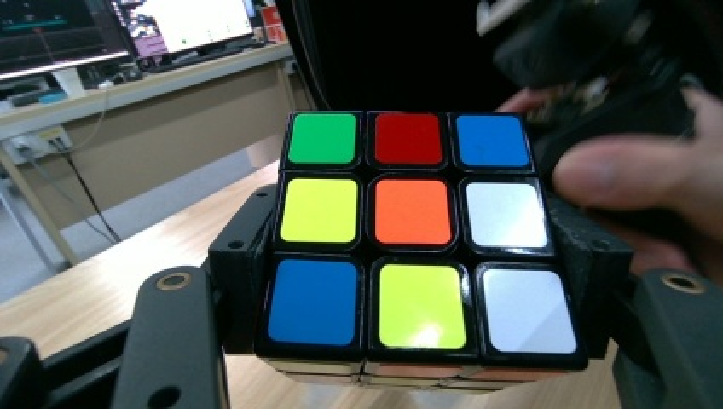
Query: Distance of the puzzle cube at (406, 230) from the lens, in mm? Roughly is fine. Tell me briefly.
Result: Maybe 80 mm.
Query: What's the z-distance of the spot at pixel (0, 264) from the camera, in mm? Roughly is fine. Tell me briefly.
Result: Roughly 1793 mm from the viewpoint.
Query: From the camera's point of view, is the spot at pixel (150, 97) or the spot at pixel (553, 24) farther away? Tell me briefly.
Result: The spot at pixel (150, 97), I'd say.
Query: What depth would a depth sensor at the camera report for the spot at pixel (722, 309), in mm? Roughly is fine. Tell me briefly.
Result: About 58 mm from the camera.
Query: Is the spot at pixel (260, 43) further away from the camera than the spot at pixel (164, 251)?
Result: Yes
